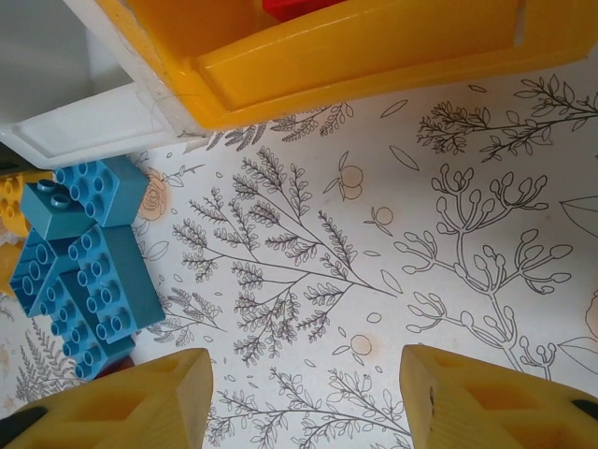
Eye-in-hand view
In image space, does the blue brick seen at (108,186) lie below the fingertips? No.
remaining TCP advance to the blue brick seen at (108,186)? 11.2 centimetres from the fingertips.
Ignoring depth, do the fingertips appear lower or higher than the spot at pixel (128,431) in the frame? In the frame, the fingertips appear higher than the spot at pixel (128,431).
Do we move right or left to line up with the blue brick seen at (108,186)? The answer is left.
